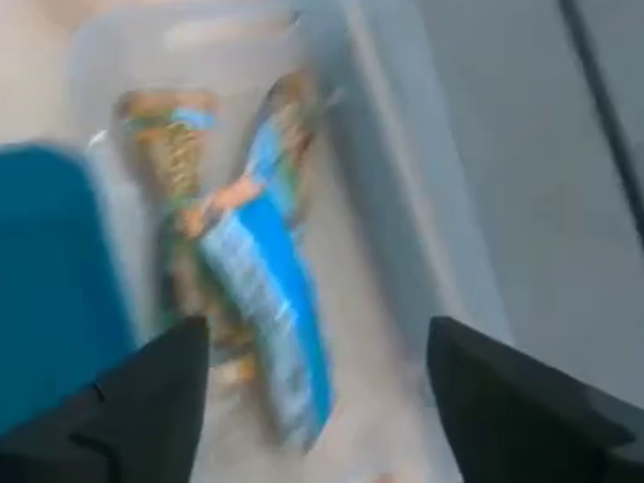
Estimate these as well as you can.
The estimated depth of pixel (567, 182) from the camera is 1691 millimetres.
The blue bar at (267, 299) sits 223 millimetres from the camera.
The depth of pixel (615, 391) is 1682 millimetres.
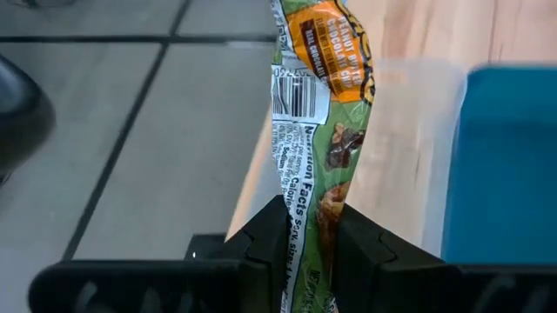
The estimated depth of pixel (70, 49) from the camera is 2391 millimetres.
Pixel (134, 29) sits 2173 millimetres from the camera.
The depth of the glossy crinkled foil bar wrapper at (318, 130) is 85 millimetres.
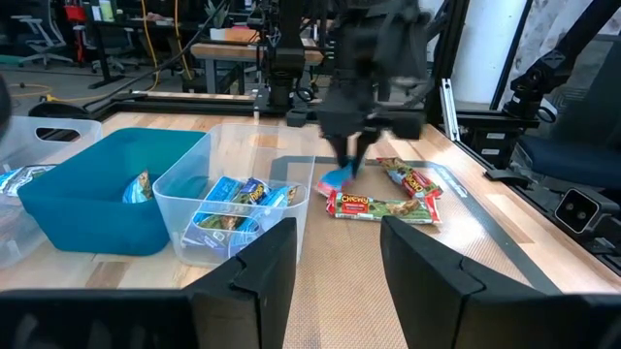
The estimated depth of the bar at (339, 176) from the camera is 446 millimetres.
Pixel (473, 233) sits 384 millimetres from the camera.
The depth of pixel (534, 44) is 2728 millimetres.
